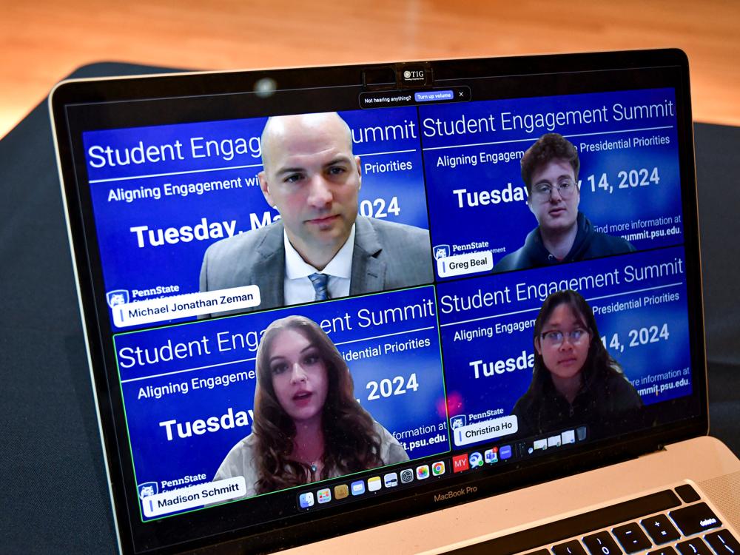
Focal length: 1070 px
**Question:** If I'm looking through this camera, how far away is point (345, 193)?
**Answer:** The camera is 56.9 centimeters from point (345, 193).

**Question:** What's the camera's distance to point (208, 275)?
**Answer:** Close to 54.8 centimeters.

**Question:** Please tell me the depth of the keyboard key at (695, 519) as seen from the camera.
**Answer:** The depth is 57.8 centimeters.

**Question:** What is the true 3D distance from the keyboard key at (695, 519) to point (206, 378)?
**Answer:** My estimate is 27.3 centimeters.

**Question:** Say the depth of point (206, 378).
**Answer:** The camera is 55.0 centimeters from point (206, 378).

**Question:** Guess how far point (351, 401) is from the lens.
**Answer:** Around 57.1 centimeters.

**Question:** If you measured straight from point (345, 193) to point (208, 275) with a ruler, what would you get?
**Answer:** roughly 8.5 centimeters

